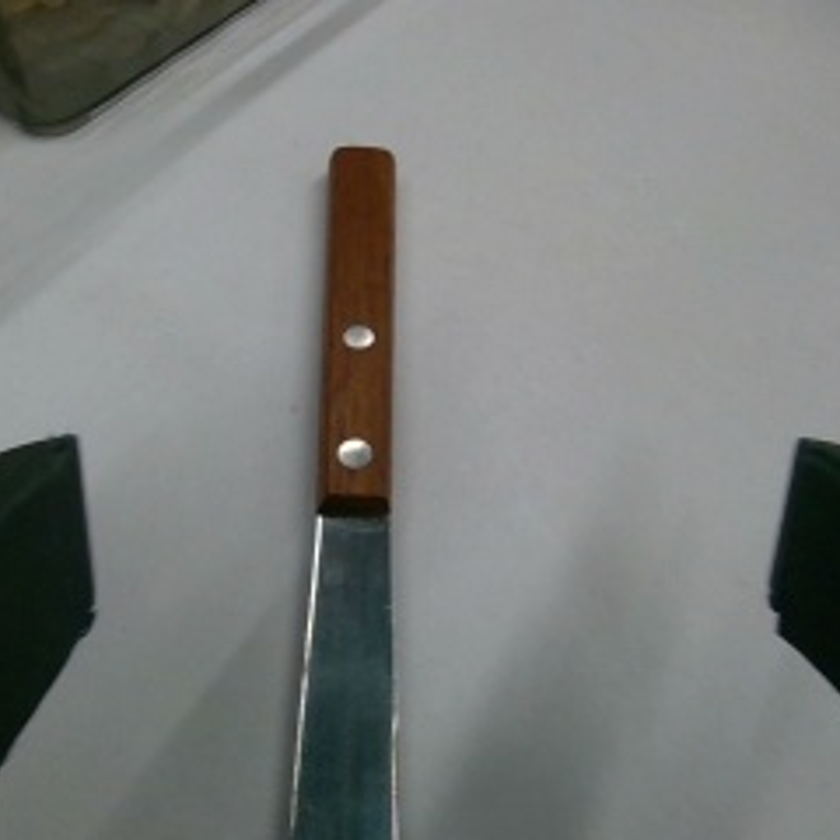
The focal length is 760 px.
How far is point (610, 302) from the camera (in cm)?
17.3
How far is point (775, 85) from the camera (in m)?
0.227
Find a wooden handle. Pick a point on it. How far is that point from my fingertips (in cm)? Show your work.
Where the fingertips would meet: at (428, 470), depth ≈ 11.4 cm
Wooden handle: at (362, 173), depth ≈ 17.8 cm
Ahead = object depth - fingertip depth = 17.8 - 11.4 = 6.4 cm
Right of the fingertips ≈ -1.0 cm
Down from the fingertips ≈ -6.5 cm
Total distance = sqrt(ahead^2 + right^2 + down^2) = sqrt(6.4^2 + (-1.0)^2 + (-6.5)^2) = 9.2 cm
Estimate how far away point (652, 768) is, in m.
0.117
